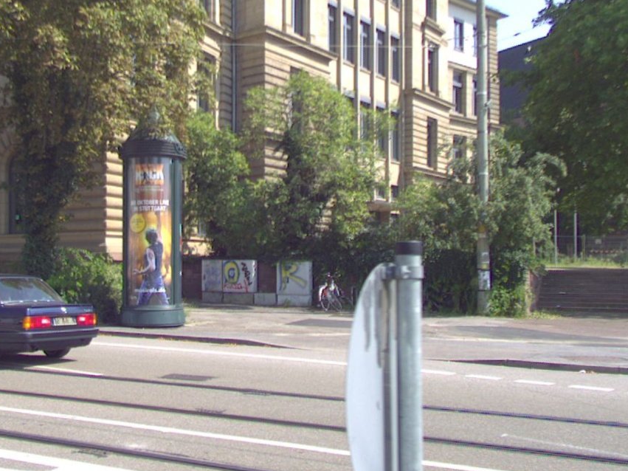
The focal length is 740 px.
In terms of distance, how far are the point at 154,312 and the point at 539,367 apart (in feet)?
28.5

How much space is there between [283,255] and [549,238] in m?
8.28

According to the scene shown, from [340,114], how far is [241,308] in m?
7.17

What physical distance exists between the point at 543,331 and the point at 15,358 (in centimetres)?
1272

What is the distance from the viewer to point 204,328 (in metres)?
17.6

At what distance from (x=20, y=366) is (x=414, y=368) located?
5.68m

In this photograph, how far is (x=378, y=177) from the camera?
83.4ft

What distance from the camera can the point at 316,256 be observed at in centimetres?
2484

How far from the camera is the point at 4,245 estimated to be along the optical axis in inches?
1010

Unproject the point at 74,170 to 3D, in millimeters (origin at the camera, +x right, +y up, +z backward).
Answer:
(-6064, 1607, -18071)

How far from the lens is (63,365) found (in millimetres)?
10487

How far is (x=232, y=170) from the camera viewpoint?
25.5 metres

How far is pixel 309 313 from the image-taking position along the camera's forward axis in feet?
75.2

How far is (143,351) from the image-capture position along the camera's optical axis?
13113 mm

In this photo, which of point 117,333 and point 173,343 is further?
point 173,343

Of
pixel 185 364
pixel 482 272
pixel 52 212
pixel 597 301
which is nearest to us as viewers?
pixel 185 364

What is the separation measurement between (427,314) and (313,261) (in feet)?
14.2

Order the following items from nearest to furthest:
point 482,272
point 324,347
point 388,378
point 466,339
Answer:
point 388,378
point 324,347
point 466,339
point 482,272

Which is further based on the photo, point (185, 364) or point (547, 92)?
point (547, 92)

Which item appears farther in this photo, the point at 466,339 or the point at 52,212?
the point at 52,212

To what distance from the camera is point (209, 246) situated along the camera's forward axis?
26.8 meters

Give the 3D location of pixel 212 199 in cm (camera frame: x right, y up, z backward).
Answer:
(-366, 126, -2625)

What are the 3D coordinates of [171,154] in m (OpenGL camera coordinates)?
(-3.38, 1.86, -17.23)
